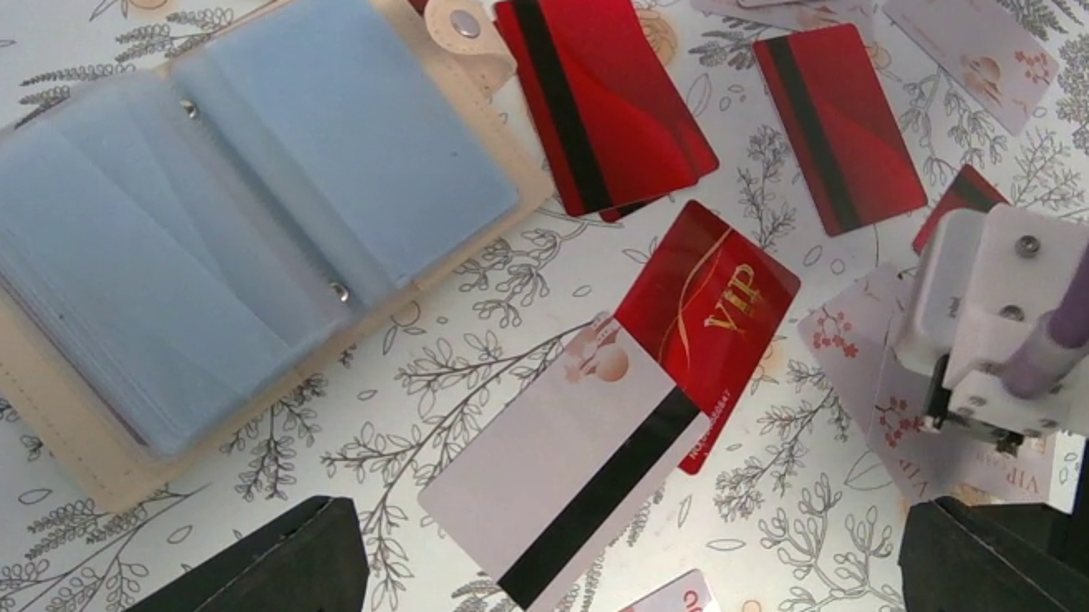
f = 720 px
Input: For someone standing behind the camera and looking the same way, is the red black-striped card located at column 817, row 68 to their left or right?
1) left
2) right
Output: 2
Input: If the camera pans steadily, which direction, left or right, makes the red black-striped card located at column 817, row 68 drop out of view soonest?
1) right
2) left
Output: 2
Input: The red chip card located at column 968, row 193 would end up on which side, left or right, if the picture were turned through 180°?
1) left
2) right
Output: 1
